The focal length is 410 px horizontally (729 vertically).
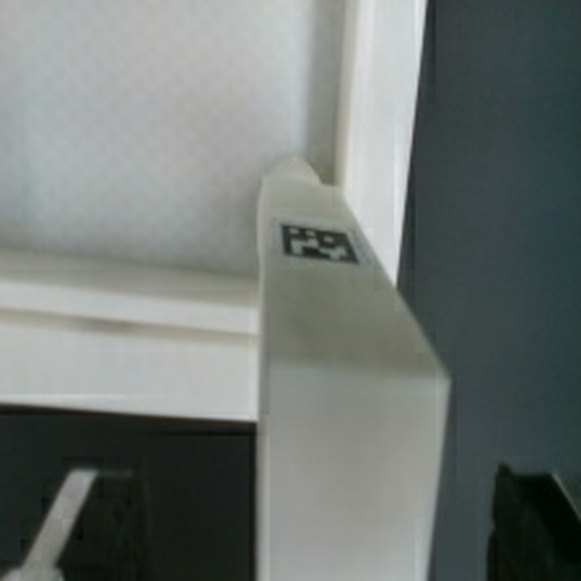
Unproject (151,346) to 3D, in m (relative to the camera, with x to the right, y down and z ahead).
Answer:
(-0.061, 0.015, 0.176)

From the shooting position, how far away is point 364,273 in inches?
4.10

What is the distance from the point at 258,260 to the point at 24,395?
4.12 inches

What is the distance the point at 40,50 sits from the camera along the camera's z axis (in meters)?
0.174

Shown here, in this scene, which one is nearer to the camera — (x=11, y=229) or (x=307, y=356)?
(x=307, y=356)

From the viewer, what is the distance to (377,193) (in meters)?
0.175

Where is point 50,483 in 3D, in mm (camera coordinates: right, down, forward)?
(-125, 57, 211)

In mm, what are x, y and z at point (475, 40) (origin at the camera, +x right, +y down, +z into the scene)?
(85, -65, 194)

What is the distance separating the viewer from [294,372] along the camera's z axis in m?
0.069

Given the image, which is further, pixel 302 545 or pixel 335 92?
pixel 335 92

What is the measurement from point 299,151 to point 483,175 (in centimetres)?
9.3

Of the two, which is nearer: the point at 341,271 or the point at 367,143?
the point at 341,271

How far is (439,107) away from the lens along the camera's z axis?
198 mm

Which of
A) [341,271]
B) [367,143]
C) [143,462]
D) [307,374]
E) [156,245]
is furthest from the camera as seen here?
[143,462]

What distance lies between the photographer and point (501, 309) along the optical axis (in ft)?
0.718

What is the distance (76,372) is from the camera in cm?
17.4

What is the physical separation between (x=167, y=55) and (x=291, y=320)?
0.128 metres

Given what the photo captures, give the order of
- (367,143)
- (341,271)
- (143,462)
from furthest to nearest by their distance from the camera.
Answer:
1. (143,462)
2. (367,143)
3. (341,271)

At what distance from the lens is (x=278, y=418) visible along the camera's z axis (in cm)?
7.0

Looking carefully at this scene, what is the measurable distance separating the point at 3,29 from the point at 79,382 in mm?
89

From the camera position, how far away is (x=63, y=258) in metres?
0.187

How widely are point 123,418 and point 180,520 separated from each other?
0.044 meters

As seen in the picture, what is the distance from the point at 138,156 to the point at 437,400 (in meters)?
0.154
